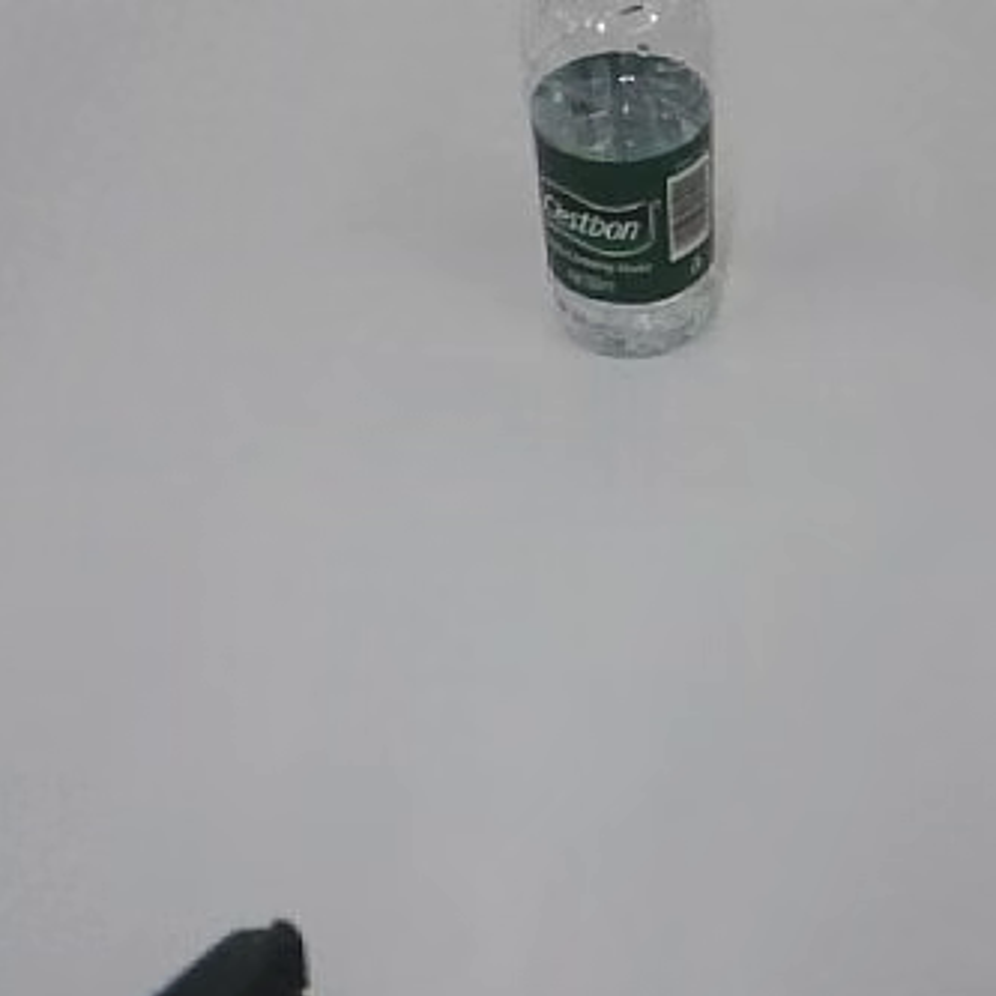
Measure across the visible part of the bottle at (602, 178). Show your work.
Actual size ≈ 5.7 cm
Endpoints: (536, 181), (716, 173)
Size in the image = √((716 − 536)² + (181 − 173)²) = 180 px
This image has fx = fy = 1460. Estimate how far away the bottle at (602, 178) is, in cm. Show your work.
Distance = focal length × actual size ÷ size in the image = 1460 × 5.7 ÷ 180 = 46.2 cm
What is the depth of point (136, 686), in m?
0.422
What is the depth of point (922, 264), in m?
0.537
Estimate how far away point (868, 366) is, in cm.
50.4
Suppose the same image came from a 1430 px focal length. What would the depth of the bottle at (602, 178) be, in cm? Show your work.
Distance = focal length × actual size ÷ size in the image = 1430 × 5.7 ÷ 180 = 45.3 cm
